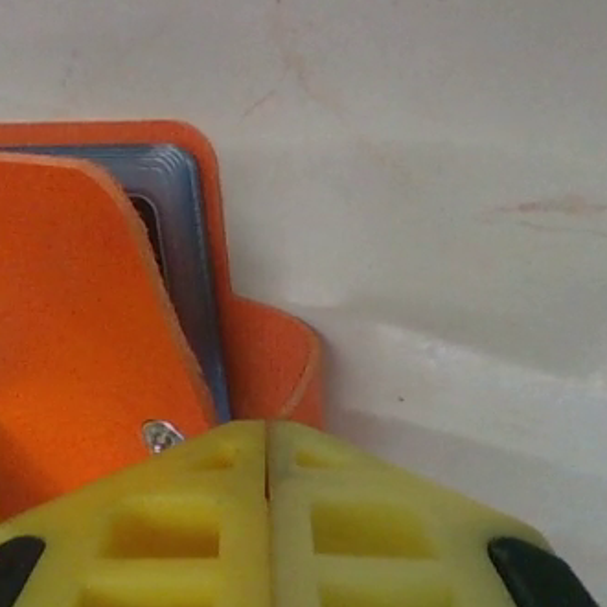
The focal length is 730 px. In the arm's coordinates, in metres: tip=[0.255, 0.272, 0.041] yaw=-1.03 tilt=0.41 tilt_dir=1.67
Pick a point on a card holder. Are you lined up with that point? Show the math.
Card holder: at (32, 309)
Going straight down, the gripper lands at: (316, 374)
Gap right in the picture: about -0.042 m
Gap up in the picture: about 0.009 m
Picture right, in the arm's axes = (cos(yaw), sin(yaw)) = (cos(-1.03), sin(-1.03)) = (0.515, -0.857)
Picture up, in the arm's axes = (-sin(yaw), cos(yaw)) = (0.857, 0.515)
Move = gap right * picture right + gap up * picture up = -0.042 * (0.515, -0.857) + 0.009 * (0.857, 0.515) = (-0.014, 0.041) m
Target = tip + move = (0.255, 0.272) + (-0.014, 0.041) = (0.241, 0.313) m
Distance to move = sqrt((-0.014)^2 + 0.041^2) = 0.043 m
Lined up (within 0.02 m)? 0.043 >= 0.02, so no
